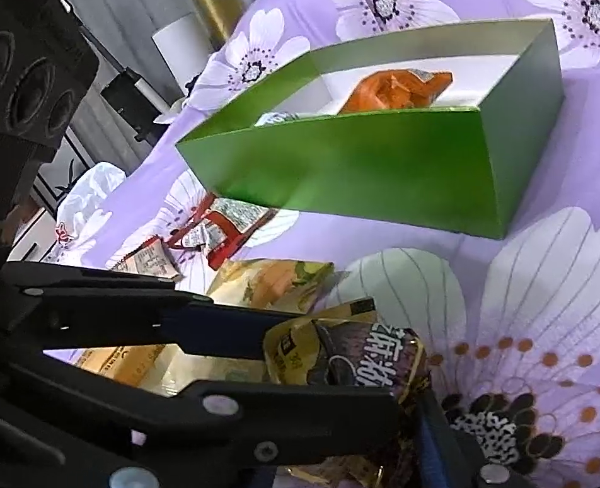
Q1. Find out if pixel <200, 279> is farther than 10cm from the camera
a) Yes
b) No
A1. a

